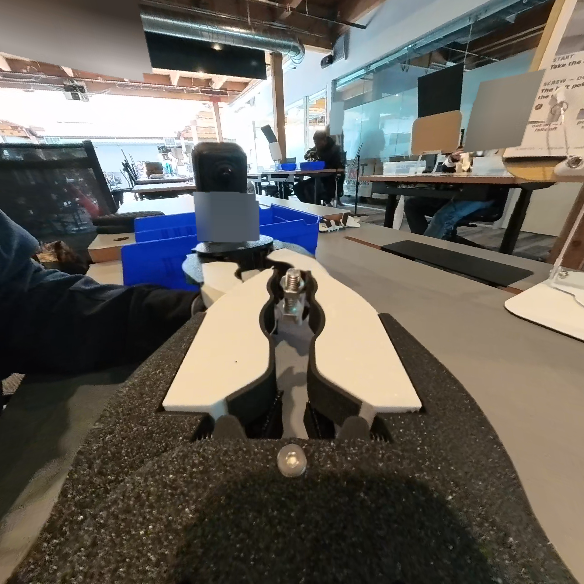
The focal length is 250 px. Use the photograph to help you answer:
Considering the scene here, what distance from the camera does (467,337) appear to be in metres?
0.270

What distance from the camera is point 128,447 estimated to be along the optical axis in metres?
0.054

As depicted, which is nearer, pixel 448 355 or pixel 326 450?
pixel 326 450

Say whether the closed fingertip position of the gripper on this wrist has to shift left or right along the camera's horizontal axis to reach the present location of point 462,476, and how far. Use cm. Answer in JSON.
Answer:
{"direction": "right", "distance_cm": 3.4}

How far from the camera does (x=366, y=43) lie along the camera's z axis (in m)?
4.212

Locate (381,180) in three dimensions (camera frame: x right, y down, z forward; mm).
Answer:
(742, -923, 2029)

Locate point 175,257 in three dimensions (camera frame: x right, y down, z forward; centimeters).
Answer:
(-15.5, -4.5, 32.5)

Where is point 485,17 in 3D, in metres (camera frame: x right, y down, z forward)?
(2.353, -3.333, 2.978)

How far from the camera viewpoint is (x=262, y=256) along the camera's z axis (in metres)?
0.222

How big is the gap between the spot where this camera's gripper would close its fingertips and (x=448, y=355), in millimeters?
204

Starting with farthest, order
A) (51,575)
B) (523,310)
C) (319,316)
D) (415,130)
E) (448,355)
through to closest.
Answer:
(415,130) > (523,310) > (448,355) > (319,316) > (51,575)

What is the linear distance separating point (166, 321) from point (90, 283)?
0.107 metres

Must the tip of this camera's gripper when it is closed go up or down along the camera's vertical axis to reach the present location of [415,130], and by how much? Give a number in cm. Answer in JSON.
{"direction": "up", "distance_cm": 117.2}

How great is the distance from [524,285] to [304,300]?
16.52 inches

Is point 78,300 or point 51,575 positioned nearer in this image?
point 51,575

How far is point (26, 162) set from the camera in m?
1.051

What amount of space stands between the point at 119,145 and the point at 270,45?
347.1 cm

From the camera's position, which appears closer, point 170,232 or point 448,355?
point 448,355

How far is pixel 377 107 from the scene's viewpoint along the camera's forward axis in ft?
14.816

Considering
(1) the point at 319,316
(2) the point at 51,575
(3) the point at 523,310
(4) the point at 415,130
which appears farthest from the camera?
(4) the point at 415,130

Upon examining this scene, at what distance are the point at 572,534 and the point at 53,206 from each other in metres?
1.669

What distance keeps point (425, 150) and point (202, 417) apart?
2.249 metres

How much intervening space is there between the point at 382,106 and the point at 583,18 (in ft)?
17.386

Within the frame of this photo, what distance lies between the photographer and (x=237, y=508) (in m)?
0.042

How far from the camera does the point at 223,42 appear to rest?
376.7 centimetres

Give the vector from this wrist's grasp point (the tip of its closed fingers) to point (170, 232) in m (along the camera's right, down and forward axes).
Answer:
(-0.243, -0.108, 0.347)

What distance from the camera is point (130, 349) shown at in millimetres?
254
